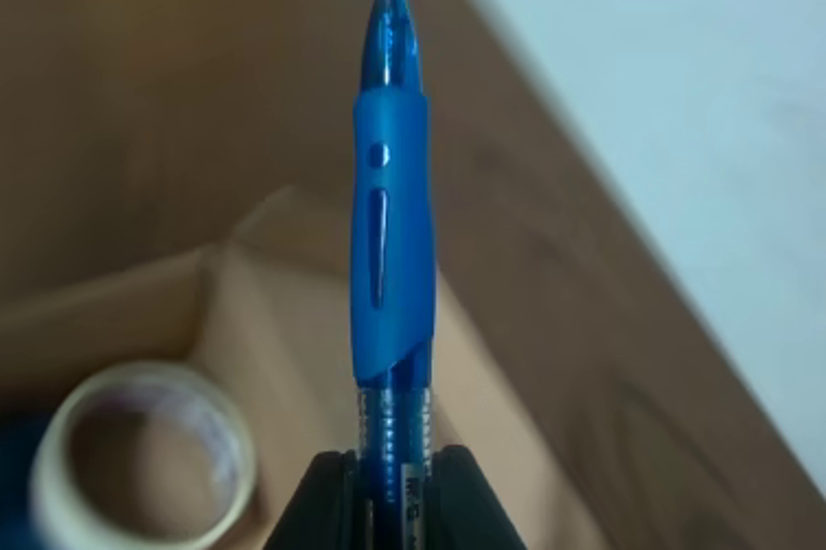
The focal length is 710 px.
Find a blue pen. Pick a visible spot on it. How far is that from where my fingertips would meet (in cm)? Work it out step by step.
Where the fingertips would meet: at (397, 503), depth ≈ 9.5 cm
Blue pen: at (393, 226), depth ≈ 9.1 cm
Forward = object depth - fingertip depth = 9.1 - 9.5 = -0.4 cm
Right of the fingertips ≈ -0.1 cm
Down from the fingertips ≈ -3.7 cm
Total distance = sqrt(forward^2 + right^2 + down^2) = sqrt((-0.4)^2 + (-0.1)^2 + (-3.7)^2) = 3.7 cm
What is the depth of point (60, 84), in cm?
45.9
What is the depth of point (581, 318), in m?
0.482
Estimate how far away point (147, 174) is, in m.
0.441
